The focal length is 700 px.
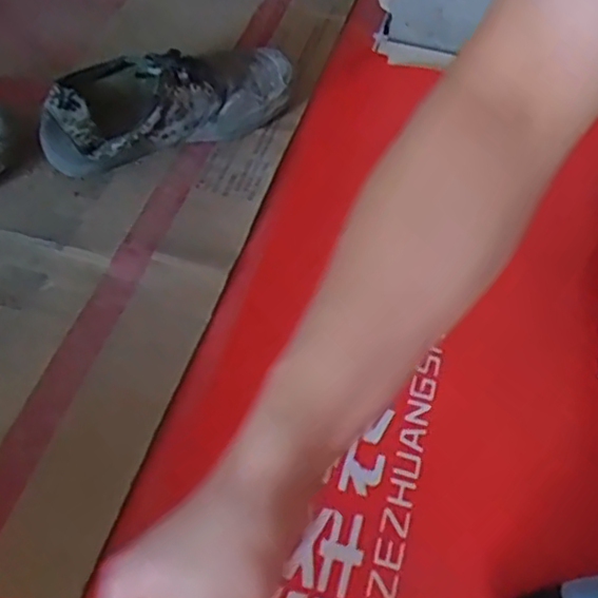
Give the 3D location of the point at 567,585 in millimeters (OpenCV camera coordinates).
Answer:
(182, 194, 469)

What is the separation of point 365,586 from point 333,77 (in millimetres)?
551

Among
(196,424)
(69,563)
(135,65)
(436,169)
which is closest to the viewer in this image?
(436,169)

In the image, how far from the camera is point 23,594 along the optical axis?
479 mm

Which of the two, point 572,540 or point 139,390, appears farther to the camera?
point 139,390

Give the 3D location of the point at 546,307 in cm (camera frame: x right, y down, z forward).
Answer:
(22.8, 0.8, 63.6)

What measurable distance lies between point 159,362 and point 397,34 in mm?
514

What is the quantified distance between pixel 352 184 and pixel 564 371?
0.293 metres

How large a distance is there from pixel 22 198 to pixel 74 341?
18.6 cm

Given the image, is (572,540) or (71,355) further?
(71,355)

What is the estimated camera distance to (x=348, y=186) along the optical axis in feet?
2.414

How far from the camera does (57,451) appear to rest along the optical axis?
528 mm

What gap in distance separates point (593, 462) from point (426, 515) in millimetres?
143

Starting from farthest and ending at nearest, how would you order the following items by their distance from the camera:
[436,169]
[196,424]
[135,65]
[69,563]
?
[135,65], [196,424], [69,563], [436,169]

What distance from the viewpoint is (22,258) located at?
634mm

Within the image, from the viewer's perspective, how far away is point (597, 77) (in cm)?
33.7

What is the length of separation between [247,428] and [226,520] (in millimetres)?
44

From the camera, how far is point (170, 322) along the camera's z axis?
59.5cm

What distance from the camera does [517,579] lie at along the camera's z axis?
49.5cm

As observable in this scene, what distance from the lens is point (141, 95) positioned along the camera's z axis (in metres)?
0.727

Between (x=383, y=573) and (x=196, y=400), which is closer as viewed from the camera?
(x=383, y=573)

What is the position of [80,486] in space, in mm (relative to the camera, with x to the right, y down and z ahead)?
(-162, 139, 520)

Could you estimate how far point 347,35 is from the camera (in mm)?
837
